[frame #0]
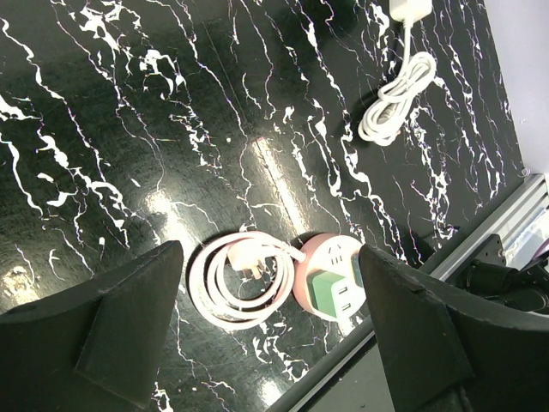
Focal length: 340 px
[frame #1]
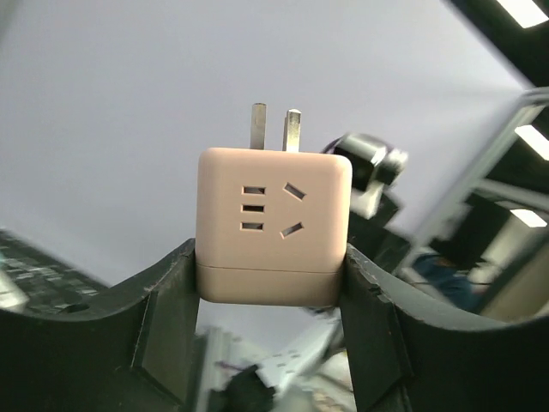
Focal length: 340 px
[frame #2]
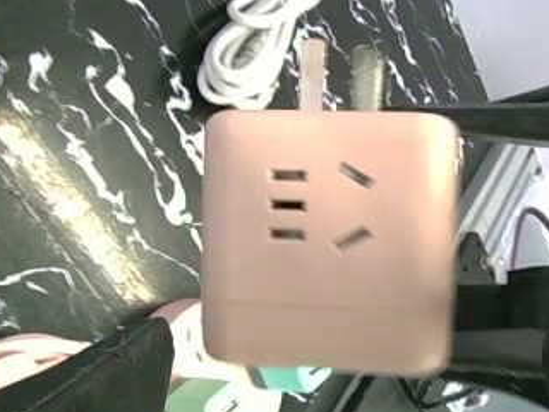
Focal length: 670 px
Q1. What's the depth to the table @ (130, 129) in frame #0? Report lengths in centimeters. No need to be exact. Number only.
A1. 30

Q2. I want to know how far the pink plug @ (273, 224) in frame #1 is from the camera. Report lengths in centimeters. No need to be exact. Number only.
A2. 12

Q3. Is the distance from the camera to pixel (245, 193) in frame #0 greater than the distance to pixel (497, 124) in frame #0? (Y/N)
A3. N

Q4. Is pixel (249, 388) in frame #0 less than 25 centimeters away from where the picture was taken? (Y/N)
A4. N

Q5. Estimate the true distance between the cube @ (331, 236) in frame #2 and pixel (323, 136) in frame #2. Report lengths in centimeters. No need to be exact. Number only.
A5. 2

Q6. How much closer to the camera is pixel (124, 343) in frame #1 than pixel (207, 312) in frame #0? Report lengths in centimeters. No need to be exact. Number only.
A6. 27

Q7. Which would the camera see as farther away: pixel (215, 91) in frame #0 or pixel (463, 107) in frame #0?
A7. pixel (463, 107) in frame #0

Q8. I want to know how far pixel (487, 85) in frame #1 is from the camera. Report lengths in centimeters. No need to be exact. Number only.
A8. 76

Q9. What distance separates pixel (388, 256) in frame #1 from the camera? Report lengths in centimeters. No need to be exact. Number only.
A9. 28

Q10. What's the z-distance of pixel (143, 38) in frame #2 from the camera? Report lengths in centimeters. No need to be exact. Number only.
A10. 42

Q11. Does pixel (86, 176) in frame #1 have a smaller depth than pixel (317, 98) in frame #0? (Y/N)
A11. N

